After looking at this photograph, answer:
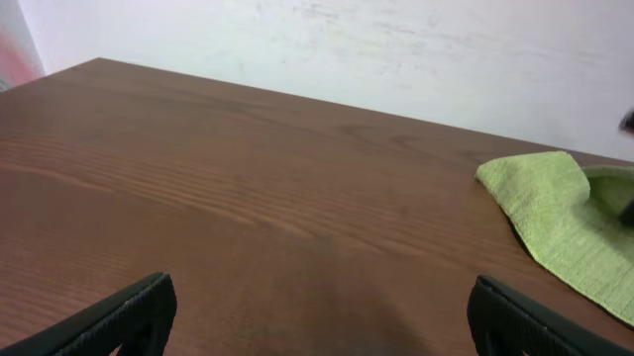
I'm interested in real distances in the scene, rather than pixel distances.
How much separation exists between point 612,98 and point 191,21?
76.6 cm

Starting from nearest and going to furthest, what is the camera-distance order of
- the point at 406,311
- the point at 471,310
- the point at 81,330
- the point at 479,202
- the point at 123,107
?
1. the point at 81,330
2. the point at 471,310
3. the point at 406,311
4. the point at 479,202
5. the point at 123,107

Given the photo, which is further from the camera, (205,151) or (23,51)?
(23,51)

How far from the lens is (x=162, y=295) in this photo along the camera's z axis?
0.089 meters

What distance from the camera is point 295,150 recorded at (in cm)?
46.4

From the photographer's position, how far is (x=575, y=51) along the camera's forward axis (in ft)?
1.709

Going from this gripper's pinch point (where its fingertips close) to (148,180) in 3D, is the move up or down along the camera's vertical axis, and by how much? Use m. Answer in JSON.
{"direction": "up", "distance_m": 0.032}

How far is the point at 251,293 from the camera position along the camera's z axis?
27.1 centimetres

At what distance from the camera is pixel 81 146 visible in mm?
405

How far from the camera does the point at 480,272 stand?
32.1 cm

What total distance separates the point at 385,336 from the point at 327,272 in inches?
2.92

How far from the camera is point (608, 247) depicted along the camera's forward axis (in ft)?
1.155

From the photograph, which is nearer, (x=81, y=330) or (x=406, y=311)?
(x=81, y=330)

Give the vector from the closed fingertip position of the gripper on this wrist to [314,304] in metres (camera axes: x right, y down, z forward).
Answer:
(-0.003, 0.072, 0.175)

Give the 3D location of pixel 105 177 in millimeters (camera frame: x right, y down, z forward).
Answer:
(-245, -1, 365)

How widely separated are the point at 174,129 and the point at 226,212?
0.654ft

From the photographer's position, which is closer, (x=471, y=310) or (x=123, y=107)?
(x=471, y=310)

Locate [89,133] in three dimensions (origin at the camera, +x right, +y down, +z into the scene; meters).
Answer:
(-0.312, -0.062, 0.432)

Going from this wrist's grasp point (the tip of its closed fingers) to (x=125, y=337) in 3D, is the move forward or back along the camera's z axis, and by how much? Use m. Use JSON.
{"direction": "back", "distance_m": 0.022}

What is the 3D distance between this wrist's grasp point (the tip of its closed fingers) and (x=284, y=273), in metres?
0.206

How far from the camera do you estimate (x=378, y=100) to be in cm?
62.5

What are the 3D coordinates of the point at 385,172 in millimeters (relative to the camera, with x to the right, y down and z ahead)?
(92, -9, 448)

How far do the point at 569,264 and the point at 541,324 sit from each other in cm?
36.2

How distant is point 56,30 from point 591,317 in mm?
985

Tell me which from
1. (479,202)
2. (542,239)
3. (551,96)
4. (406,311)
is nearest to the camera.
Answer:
(406,311)

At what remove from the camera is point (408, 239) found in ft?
1.135

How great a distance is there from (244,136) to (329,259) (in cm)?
24.8
